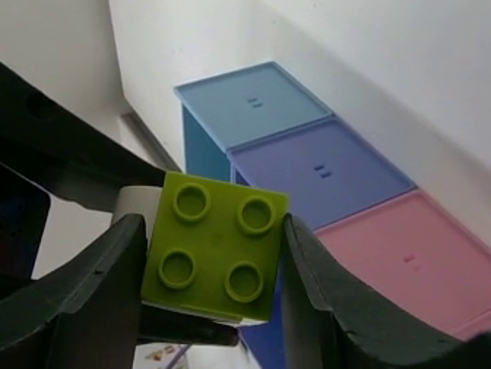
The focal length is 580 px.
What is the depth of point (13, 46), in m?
0.739
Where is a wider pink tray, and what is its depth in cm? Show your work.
Pixel: (405, 248)
Endpoints: (362, 211), (481, 313)
Size in pixels = √((481 - 362)² + (313 - 211)²) = 157 px
Real size ≈ 7.2 cm
Depth = focal length · real size / size in pixels = 580 · 7.2 / 157 = 26.6 cm
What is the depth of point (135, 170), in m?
0.174
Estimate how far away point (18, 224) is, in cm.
19.6
